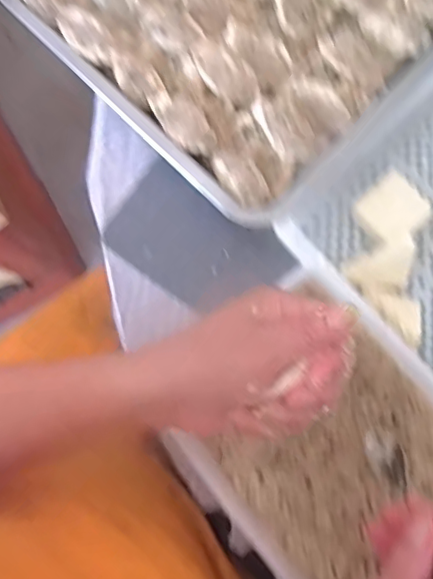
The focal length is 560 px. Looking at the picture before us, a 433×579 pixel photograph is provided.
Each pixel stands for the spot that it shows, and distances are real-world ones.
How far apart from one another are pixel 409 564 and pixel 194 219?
0.28 metres

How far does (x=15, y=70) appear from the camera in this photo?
1215 mm

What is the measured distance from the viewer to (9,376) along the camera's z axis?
1.084 ft

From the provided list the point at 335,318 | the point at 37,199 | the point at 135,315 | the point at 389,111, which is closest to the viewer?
the point at 335,318

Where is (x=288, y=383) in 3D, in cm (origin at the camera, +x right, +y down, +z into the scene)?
(3.9, 4.8, 30.9)

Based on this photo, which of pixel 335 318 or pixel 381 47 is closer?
pixel 335 318

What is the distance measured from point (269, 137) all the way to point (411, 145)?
5.10 inches

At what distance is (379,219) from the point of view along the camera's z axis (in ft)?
1.44

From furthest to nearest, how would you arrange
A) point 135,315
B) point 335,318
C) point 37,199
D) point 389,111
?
point 37,199, point 135,315, point 389,111, point 335,318

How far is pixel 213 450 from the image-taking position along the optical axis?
0.40 metres

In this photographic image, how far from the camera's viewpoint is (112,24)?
45.9 centimetres

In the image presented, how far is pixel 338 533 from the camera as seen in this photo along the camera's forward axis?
40.6 centimetres

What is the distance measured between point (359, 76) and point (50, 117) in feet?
3.15

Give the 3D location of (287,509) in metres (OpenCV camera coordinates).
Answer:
(0.049, 0.146, 0.411)

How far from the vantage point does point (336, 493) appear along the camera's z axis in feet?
1.37

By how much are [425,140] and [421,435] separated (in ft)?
0.78

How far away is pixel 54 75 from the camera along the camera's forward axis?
1.20 meters

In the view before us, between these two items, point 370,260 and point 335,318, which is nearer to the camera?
point 335,318

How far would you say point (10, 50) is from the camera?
1203mm

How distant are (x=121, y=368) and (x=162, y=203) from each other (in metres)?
0.19

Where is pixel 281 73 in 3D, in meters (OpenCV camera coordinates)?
(0.053, -0.177, 0.438)

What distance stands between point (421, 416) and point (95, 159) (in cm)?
33.6

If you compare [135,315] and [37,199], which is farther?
[37,199]
